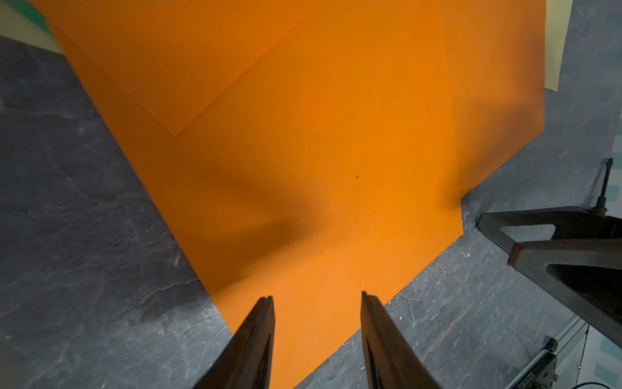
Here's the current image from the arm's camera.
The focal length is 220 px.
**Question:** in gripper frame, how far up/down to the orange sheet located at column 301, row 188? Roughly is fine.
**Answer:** The TCP, moving up or down in the end effector's frame to center on the orange sheet located at column 301, row 188, needs to go 4 centimeters up.

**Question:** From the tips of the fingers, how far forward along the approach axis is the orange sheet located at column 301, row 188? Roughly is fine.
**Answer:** Close to 4 centimeters.

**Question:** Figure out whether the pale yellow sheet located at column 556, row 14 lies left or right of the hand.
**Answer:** My answer: right.

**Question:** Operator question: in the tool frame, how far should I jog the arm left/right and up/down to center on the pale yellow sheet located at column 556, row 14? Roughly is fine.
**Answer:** Move the gripper 24 centimeters right and 14 centimeters up.

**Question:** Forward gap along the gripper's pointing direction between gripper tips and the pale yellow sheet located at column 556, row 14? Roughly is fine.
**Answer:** Roughly 20 centimeters ahead of the tips.

